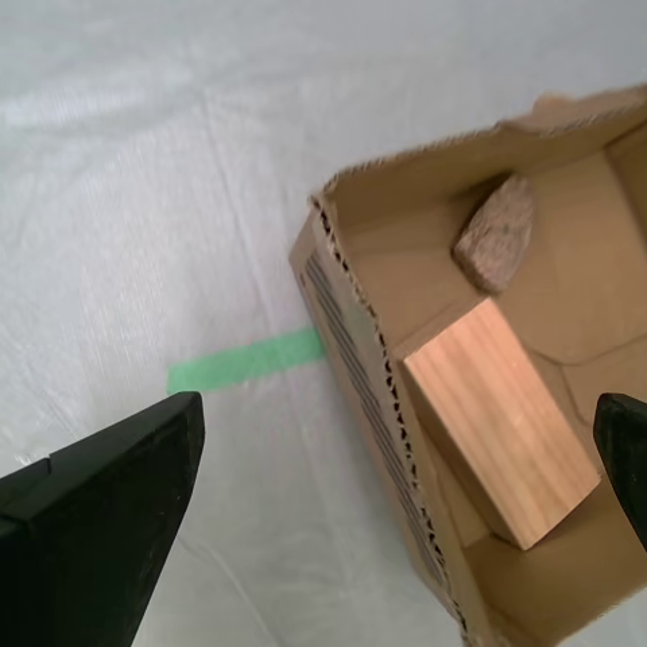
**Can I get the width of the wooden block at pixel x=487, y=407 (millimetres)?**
Around 63 mm.

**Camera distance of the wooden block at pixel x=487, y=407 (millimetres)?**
Around 270 mm.

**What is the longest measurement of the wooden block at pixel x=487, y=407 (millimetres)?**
Around 119 mm.

